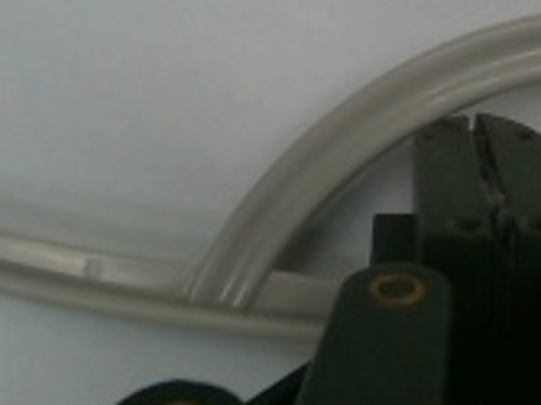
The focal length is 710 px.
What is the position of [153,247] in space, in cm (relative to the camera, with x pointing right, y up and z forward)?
(-1.6, -0.6, 10.8)

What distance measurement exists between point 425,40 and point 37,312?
7.0 cm

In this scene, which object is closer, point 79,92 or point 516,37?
point 516,37

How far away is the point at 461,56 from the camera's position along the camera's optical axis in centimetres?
9.3

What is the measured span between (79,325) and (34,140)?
39 millimetres

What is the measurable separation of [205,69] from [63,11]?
2.9cm

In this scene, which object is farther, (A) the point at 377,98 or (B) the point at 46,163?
(B) the point at 46,163

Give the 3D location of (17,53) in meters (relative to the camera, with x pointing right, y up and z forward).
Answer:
(-0.044, 0.027, 0.134)

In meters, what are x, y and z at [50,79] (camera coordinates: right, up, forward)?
(-0.038, 0.022, 0.132)

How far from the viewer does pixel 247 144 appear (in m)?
0.120

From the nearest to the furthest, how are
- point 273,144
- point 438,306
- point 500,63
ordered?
point 438,306 → point 500,63 → point 273,144

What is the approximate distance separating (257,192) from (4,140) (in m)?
0.057

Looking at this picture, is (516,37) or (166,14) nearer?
(516,37)

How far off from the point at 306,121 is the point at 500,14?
0.113 feet

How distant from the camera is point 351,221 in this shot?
10.5cm

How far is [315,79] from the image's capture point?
0.380ft

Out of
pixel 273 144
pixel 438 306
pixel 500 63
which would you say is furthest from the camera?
pixel 273 144

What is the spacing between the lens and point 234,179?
11.6cm

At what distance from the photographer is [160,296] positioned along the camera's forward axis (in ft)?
0.340

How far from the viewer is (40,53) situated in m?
0.133

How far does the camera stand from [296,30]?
0.390 feet

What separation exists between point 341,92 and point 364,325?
0.164 feet

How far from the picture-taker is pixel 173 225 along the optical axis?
11.3 cm
